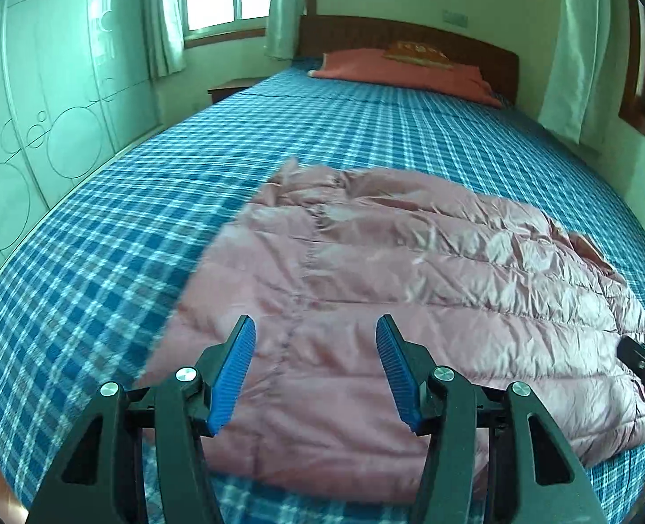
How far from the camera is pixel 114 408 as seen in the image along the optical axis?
0.168 ft

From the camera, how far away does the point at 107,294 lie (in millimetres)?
215

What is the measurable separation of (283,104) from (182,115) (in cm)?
176.2

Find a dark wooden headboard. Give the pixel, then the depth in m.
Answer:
(405, 33), 1.179 m

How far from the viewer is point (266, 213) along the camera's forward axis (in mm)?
267

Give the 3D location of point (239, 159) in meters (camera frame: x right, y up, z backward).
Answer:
(-0.137, 0.169, -0.413)

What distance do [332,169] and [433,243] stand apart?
17.6cm

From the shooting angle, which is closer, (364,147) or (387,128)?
(364,147)

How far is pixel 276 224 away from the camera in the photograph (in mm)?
258

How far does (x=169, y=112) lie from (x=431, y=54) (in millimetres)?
2089

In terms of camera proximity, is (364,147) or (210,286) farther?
(364,147)

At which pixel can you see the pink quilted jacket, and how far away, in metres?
(405, 287), 0.198 metres

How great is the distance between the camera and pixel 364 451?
0.419 feet

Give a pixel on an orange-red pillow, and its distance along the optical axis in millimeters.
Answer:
(401, 73), 1054 millimeters

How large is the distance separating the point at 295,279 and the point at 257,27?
2075mm

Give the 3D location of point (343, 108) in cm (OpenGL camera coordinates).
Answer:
(6.0, 42.8, -67.5)

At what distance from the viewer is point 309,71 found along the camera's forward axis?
122.6cm

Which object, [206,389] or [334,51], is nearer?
[206,389]

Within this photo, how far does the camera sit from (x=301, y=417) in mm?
147

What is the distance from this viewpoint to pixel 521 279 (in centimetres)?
20.5
